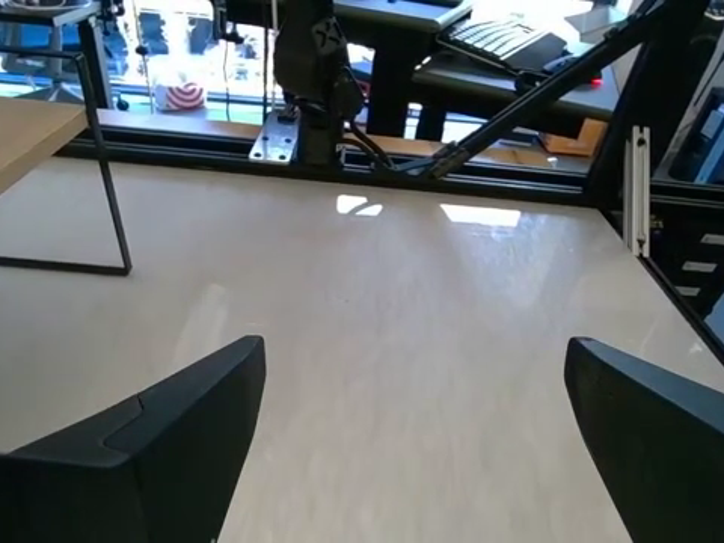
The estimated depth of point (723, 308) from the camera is 197 cm.
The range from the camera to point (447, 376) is 36 cm.
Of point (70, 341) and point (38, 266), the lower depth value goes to point (70, 341).
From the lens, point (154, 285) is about 41 cm away.
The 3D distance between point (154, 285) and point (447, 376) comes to 25 cm.
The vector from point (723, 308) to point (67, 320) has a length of 233 cm.
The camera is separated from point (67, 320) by 36 cm.
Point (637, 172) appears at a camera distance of 57 cm.
